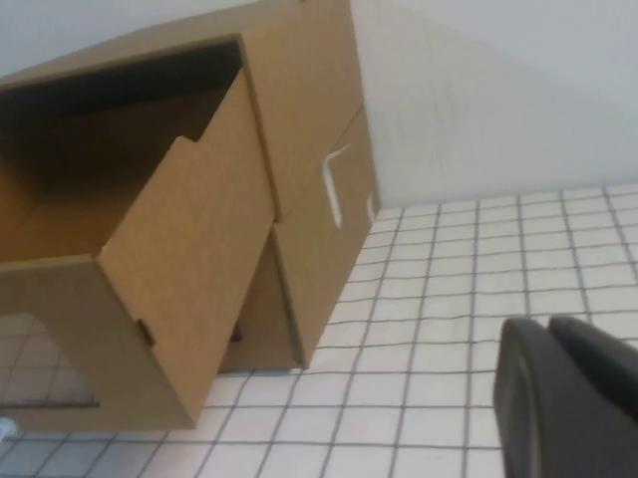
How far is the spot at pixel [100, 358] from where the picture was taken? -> around 30.8 centimeters
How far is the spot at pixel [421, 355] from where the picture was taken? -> around 52.2 centimeters
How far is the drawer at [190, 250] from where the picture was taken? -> around 34.7 centimeters
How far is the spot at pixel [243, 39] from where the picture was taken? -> around 42.8 centimeters
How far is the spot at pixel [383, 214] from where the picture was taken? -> around 81.4 centimeters
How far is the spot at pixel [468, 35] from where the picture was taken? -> around 69.7 centimeters
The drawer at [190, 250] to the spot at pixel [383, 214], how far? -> around 49.9 centimeters
